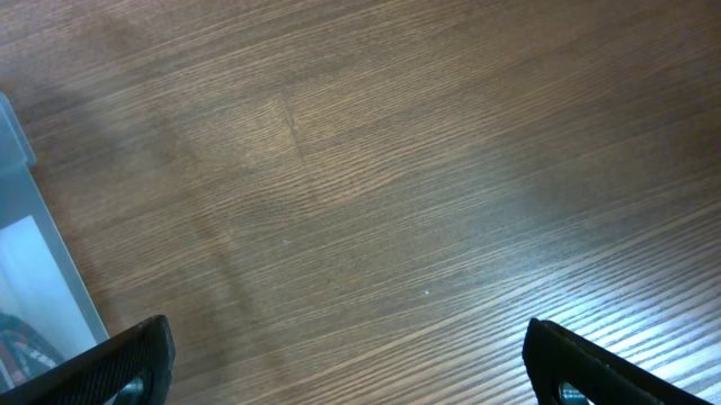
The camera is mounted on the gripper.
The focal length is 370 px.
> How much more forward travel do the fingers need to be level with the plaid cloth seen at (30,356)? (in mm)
128 millimeters.
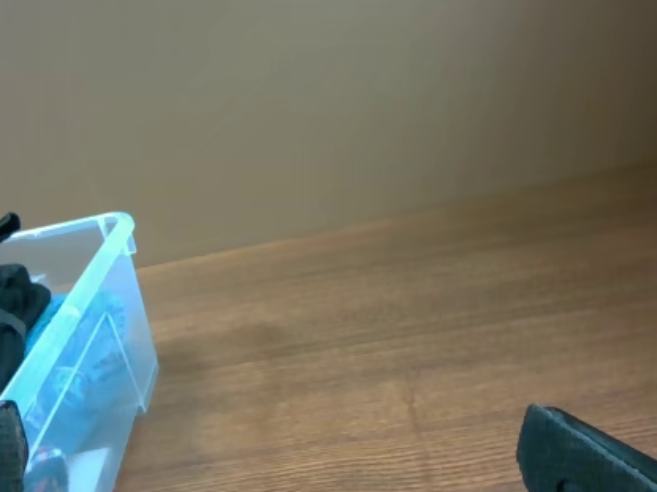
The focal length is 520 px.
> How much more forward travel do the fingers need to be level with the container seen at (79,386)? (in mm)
167 millimeters.
